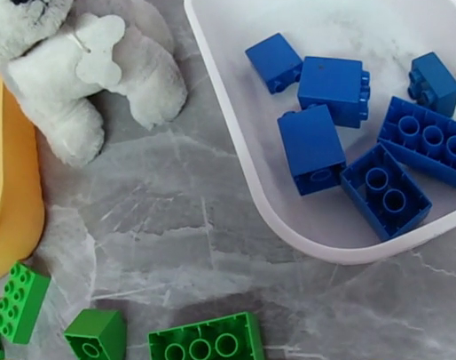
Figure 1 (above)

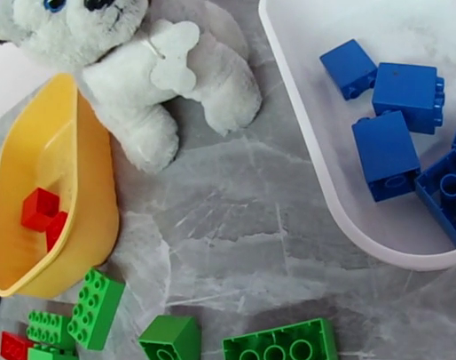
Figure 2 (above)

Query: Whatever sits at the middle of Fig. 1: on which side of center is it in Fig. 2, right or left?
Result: right
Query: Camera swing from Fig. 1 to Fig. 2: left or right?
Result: left
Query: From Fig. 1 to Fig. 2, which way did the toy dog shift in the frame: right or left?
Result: right
